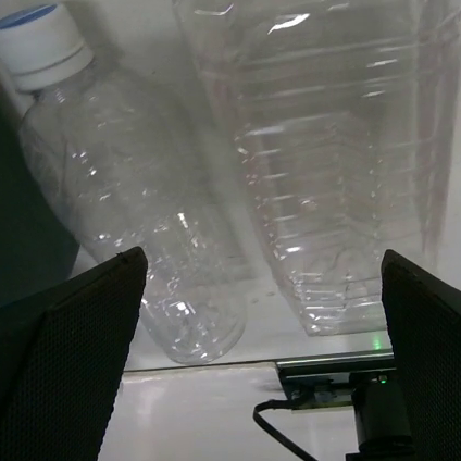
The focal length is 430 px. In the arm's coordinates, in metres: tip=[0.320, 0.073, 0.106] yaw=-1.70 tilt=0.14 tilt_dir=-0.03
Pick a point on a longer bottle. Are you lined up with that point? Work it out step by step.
Longer bottle: at (327, 44)
Going straight down, the gripper lands at: (272, 119)
Error right in the picture ≈ 0.025 m
Error up in the picture ≈ 0.040 m
Picture right, in the arm's axes = (cos(yaw), sin(yaw)) = (cos(-1.70), sin(-1.70)) = (-0.129, -0.992)
Picture up, in the arm's axes = (-sin(yaw), cos(yaw)) = (0.992, -0.129)
Move = error right × picture right + error up × picture up = 0.025 × (-0.129, -0.992) + 0.040 × (0.992, -0.129) = (0.036, -0.030) m
Target = tip + move = (0.320, 0.073) + (0.036, -0.030) = (0.356, 0.043) m
Length of the move = √(0.036² + (-0.030)²) = 0.047 m
Lined up (within 0.02 m)? 0.047 ≥ 0.02, so no
